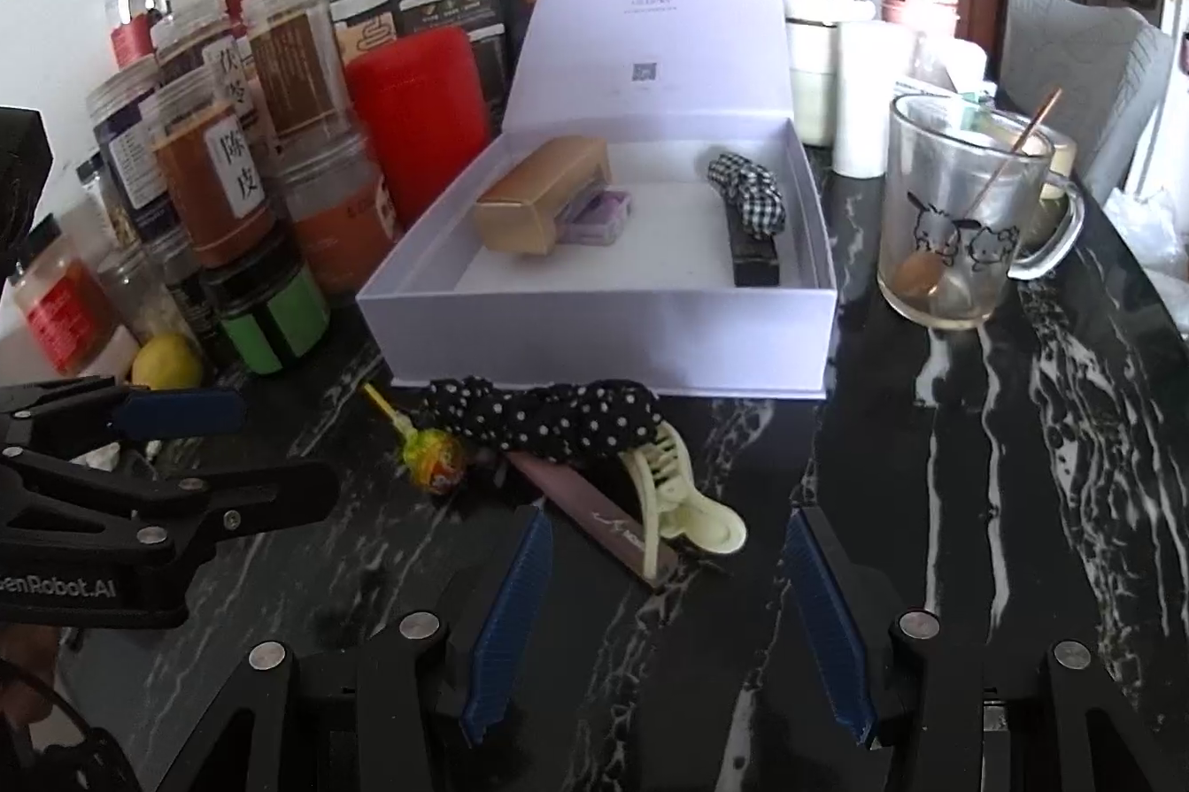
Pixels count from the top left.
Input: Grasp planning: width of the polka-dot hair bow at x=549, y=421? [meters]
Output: approximately 0.027 m
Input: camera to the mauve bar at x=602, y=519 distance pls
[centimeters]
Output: approximately 19.0 cm
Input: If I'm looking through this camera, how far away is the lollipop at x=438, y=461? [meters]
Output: approximately 0.205 m
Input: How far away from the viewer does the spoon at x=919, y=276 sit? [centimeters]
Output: approximately 25.2 cm
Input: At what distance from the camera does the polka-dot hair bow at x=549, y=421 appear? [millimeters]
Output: approximately 198 mm
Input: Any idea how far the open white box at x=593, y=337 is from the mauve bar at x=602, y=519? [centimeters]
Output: approximately 8.0 cm
